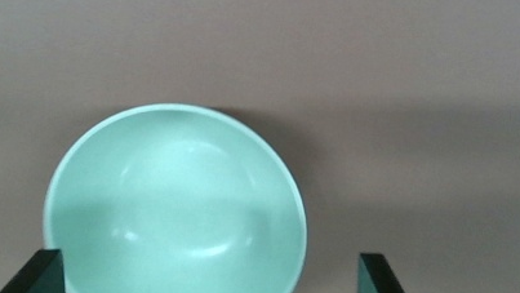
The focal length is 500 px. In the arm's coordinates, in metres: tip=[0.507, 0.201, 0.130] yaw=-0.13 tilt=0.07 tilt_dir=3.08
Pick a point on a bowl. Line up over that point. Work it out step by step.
Bowl: pixel (174, 227)
Going straight down, the gripper lands at: (241, 159)
Gap right in the picture ~ -0.043 m
Gap up in the picture ~ -0.046 m
Picture right, in the arm's axes = (cos(yaw), sin(yaw)) = (cos(-0.13), sin(-0.13)) = (0.992, -0.130)
Picture up, in the arm's axes = (-sin(yaw), cos(yaw)) = (0.130, 0.992)
Move = gap right * picture right + gap up * picture up = -0.043 * (0.992, -0.130) + (-0.046) * (0.130, 0.992) = (-0.049, -0.040) m
New position = tip + move = (0.507, 0.201) + (-0.049, -0.040) = (0.458, 0.161) m
Length of the move = sqrt((-0.049)**2 + (-0.040)**2) = 0.063 m
Lined up before moving (within 0.02 m)? 0.063 >= 0.02, so no
